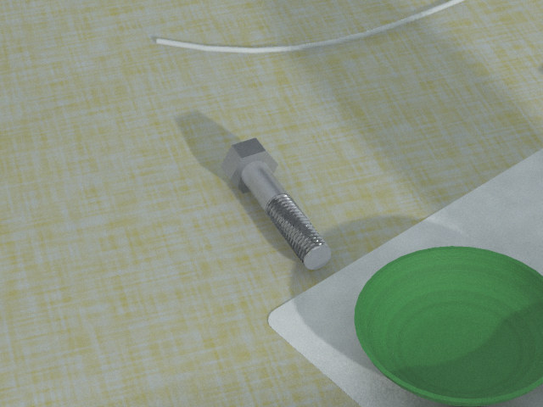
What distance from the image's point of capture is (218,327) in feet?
2.78

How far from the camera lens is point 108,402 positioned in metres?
0.81

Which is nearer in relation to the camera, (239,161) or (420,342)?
(420,342)

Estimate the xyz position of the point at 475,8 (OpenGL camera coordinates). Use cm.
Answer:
(16.3, 15.6, -110.7)

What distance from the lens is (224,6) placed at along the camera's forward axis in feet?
3.66

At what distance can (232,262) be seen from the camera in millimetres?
891

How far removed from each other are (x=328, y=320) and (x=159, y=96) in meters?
0.26

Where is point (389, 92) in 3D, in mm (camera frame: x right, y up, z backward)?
(88, 82, -1025)

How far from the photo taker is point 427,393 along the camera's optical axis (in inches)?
30.23

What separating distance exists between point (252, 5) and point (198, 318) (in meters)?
0.35

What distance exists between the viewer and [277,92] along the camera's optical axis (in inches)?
40.46

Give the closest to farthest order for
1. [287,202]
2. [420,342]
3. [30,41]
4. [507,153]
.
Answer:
1. [420,342]
2. [287,202]
3. [507,153]
4. [30,41]

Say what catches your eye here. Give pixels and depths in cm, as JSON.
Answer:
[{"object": "bolt", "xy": [275, 200], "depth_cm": 90.1}]

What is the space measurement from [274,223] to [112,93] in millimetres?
202

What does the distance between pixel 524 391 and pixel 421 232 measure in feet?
0.56

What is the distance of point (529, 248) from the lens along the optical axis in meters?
0.89

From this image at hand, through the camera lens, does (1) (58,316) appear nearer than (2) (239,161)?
Yes

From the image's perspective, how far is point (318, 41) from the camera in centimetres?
107.0
